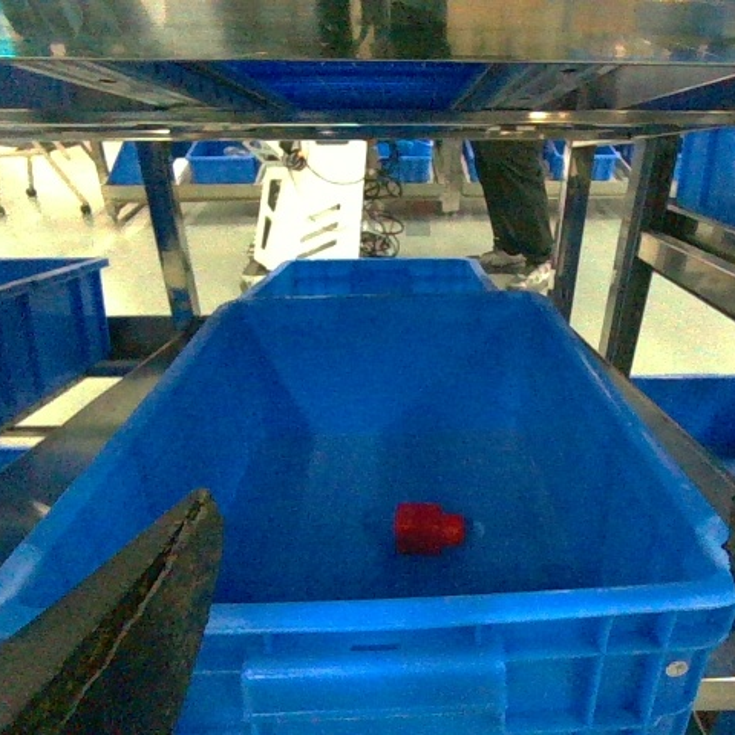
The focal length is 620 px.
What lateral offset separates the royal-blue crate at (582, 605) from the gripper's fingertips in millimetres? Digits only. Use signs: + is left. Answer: -55
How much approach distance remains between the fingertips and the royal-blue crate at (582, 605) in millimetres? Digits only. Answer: 89
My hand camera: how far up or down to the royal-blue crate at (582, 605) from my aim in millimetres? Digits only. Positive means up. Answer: -126
